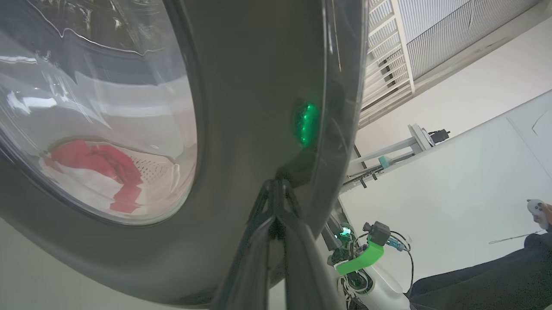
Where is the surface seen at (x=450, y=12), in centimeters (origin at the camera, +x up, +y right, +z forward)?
(124.3, 140.7, 160.9)

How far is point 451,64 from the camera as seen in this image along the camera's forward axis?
6.864 feet

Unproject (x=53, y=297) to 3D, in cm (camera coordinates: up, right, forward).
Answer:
(-27.5, -46.3, 39.3)

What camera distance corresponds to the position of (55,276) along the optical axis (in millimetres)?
410

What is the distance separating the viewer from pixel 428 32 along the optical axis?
173.6cm

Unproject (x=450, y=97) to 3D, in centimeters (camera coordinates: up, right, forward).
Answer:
(70.0, 178.7, 210.0)

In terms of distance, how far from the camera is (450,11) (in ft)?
5.26

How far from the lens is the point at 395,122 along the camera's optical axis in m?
2.37

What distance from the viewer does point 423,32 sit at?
5.654 feet

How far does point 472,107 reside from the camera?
1989 mm

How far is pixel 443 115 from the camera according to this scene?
2123 millimetres

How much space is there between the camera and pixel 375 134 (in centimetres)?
246.9
